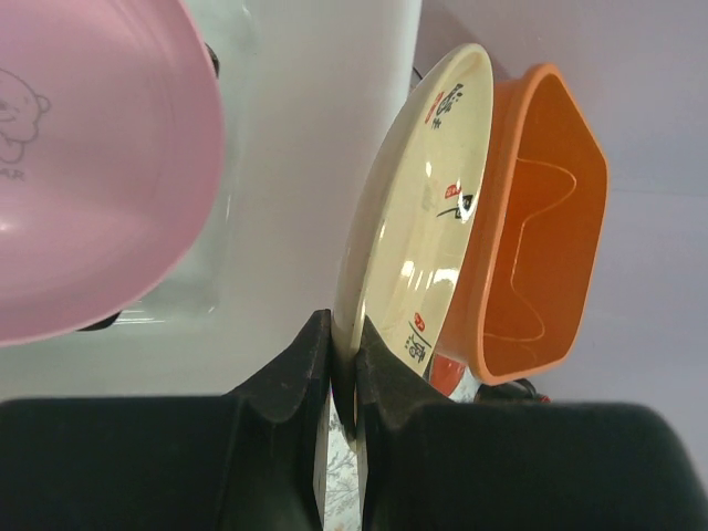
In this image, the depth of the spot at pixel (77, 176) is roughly 21 cm.
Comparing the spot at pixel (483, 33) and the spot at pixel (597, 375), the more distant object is the spot at pixel (597, 375).
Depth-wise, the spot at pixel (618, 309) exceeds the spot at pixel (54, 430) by 77 cm.
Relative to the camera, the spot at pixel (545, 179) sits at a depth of 62 cm.
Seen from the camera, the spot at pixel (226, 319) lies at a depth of 34 cm.
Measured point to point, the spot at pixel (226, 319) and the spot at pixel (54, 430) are 32 cm apart.
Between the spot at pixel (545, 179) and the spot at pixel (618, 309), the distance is 35 cm.
